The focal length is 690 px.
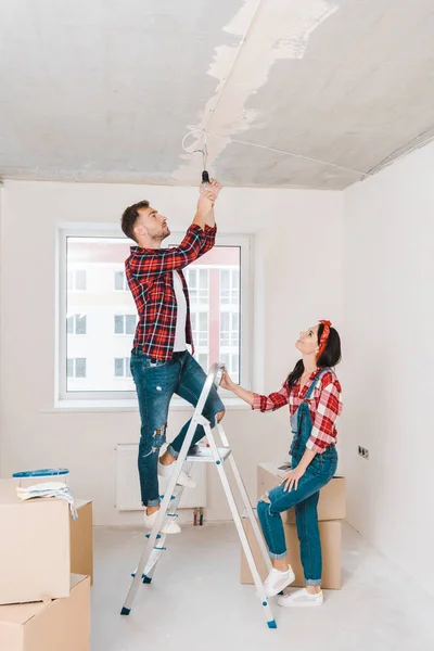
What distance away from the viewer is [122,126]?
124 inches

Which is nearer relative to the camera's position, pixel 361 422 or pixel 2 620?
pixel 2 620

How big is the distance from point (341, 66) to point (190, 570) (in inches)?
102

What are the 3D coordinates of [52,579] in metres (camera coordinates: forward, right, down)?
(2.28, -0.54, 0.84)

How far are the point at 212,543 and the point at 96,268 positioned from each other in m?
1.94

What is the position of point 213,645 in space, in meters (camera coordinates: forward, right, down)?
(2.78, -0.02, 1.29)

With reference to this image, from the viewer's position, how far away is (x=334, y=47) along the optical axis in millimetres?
2229

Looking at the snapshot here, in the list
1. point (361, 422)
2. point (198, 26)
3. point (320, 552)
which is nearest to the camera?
point (198, 26)

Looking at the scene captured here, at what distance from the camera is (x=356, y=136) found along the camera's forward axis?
3268mm

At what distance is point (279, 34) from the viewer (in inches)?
84.2

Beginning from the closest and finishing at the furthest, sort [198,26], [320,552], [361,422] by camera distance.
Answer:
[198,26] → [320,552] → [361,422]

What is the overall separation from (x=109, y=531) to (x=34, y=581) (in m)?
2.11

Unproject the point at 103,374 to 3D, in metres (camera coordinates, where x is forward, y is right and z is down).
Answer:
(4.66, -0.77, 0.33)

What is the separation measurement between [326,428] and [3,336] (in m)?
2.23

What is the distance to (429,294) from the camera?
3.30 meters

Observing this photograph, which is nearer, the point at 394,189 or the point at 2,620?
the point at 2,620

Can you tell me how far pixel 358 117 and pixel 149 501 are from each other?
1.93 m

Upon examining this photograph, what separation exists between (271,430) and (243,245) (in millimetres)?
1267

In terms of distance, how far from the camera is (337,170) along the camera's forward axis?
3996 mm

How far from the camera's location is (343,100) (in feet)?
9.11

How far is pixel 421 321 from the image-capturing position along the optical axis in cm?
338

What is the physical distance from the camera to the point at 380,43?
2.19m

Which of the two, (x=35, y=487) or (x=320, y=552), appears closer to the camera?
(x=35, y=487)
